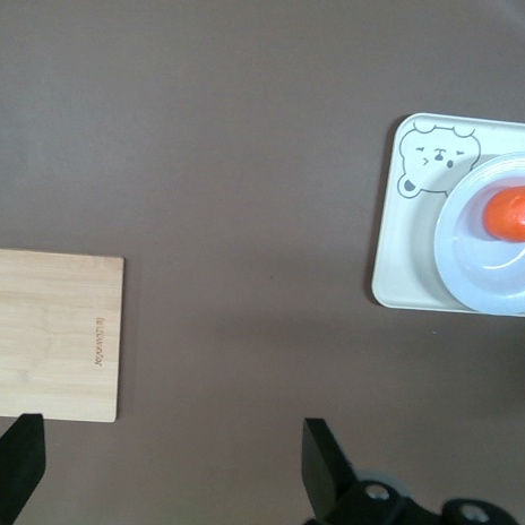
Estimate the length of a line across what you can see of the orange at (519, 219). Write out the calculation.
Actual size ≈ 7.4 cm
Edges: (519, 186), (519, 242)
Apparent size = 242 − 186 = 56 px
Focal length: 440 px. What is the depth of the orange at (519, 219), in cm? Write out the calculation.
Distance from the camera = focal length × actual size ÷ apparent size = 440 × 7.4 ÷ 56 = 58.1 cm
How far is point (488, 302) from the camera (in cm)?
63.1
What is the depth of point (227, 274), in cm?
60.8
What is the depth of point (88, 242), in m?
0.59
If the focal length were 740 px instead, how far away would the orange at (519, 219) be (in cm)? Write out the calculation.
Distance from the camera = focal length × actual size ÷ apparent size = 740 × 7.4 ÷ 56 = 97.8 cm
